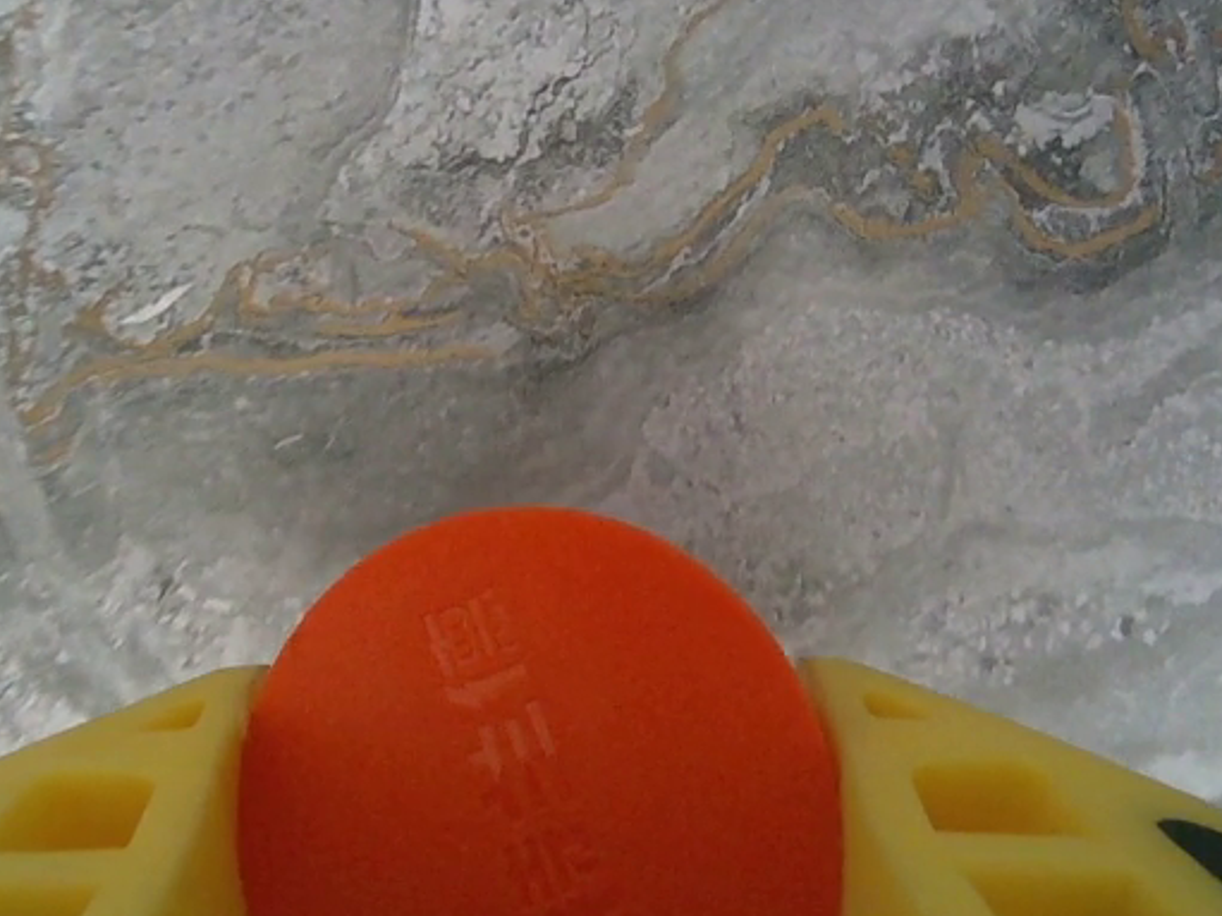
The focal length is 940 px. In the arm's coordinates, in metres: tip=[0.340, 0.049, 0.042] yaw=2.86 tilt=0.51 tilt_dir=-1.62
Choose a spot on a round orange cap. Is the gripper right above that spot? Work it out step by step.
Round orange cap: at (529, 740)
Going straight down, the gripper lands at: (530, 723)
Offset right in the picture ≈ 0.002 m
Offset up in the picture ≈ 0.006 m
Picture right, in the arm's axes = (cos(yaw), sin(yaw)) = (cos(2.86), sin(2.86)) = (-0.961, 0.278)
Picture up, in the arm's axes = (-sin(yaw), cos(yaw)) = (-0.278, -0.961)
Move = offset right · picture right + offset up · picture up = 0.002 · (-0.961, 0.278) + 0.006 · (-0.278, -0.961) = (-0.004, -0.005) m
Goal = tip + move = (0.340, 0.049) + (-0.004, -0.005) = (0.336, 0.044) m
Distance to move = √((-0.004)² + (-0.005)²) = 0.006 m
Lined up (within 0.02 m)? 0.006 < 0.02, so yes
